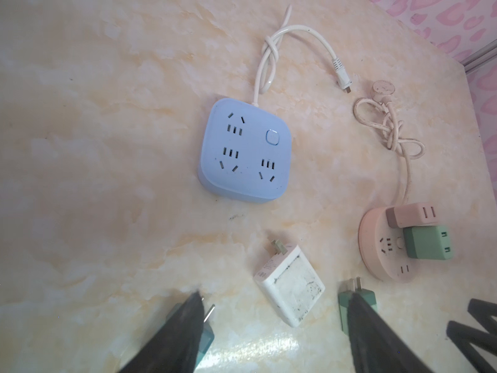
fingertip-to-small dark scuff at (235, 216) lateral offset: left by 4.3 centimeters
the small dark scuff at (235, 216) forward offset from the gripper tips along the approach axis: 13.0 centimeters
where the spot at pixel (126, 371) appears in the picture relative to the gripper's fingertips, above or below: below
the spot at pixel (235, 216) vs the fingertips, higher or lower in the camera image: higher
